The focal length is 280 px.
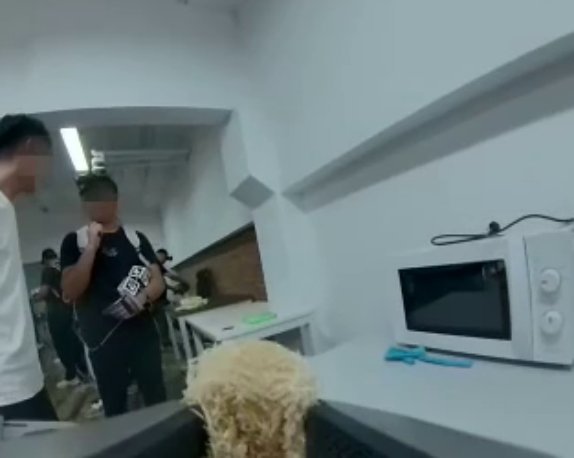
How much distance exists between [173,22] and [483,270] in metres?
2.331

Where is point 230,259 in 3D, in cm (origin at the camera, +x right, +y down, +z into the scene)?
(-66.0, 34.9, 315.0)

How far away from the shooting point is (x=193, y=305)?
245.5 cm

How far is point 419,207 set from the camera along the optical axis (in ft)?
3.704

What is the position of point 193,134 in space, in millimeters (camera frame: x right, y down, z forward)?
(-1210, -1271, 3462)

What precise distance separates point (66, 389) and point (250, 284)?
2.453m

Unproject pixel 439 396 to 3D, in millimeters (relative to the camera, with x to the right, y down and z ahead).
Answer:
(283, 293, 418)

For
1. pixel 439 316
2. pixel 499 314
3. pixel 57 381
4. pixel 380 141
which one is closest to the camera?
pixel 499 314

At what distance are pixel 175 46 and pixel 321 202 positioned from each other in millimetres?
1483

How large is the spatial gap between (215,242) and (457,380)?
9.740ft

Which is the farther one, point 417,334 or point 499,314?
point 417,334

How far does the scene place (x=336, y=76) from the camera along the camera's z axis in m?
1.244

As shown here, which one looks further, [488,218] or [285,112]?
[285,112]

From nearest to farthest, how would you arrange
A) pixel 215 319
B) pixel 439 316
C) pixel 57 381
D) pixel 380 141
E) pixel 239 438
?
pixel 239 438 → pixel 439 316 → pixel 380 141 → pixel 215 319 → pixel 57 381

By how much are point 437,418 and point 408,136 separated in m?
1.074

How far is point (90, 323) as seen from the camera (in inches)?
43.60

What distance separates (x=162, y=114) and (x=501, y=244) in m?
1.858

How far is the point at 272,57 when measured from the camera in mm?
1664

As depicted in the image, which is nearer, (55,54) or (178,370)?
(55,54)

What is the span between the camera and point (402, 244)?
121.3cm

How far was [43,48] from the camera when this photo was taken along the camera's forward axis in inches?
47.39

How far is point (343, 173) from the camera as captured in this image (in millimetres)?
1484

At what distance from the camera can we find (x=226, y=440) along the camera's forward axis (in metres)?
0.080
